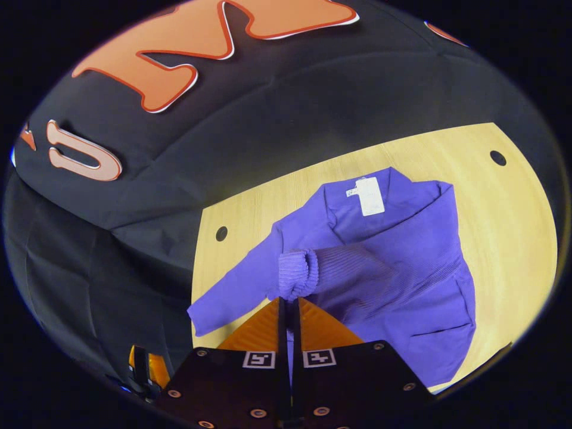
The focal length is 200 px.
Q: Which object, the purple garment at pixel x=423, y=286 or the point at x=385, y=221, has more distance to the camera?
A: The point at x=385, y=221.
Q: For the log: distance between the white label at pixel x=369, y=195 and the purple garment at pixel x=423, y=286 in cm?
A: 23.9 centimeters.
Q: Identify whichever of the point at x=237, y=83 and the white label at pixel x=369, y=195 lies farther from the camera.
A: The white label at pixel x=369, y=195.
Q: Estimate depth: the point at x=291, y=123. Give it in cm.
A: 32.8 centimeters.
Q: Depth reading at the point at x=182, y=200 in cm?
A: 57.5 centimeters.
Q: Report the point-to-point distance between the point at x=233, y=212 and the point at x=291, y=123. Give it in cm.
A: 38.1 centimeters.
